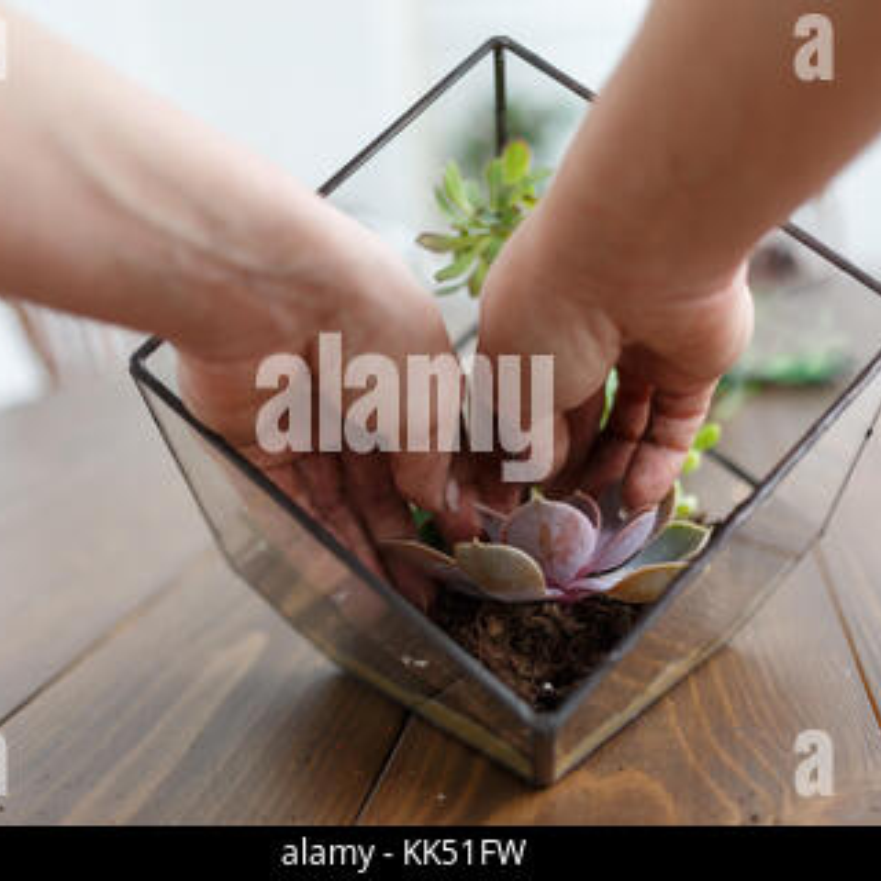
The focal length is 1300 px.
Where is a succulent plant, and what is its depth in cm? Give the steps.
Position in the image: (565, 552)
Endpoints: (386, 552), (708, 535)
Size in pixels = √((708 - 386)² + (552 - 535)²) = 322 px
Physical size ≈ 8.7 cm
Distance = focal length · physical size / size in pixels = 1300 · 8.7 / 322 = 35.1 cm
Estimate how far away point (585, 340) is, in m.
0.343
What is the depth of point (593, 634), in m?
0.358
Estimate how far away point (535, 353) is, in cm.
34.5
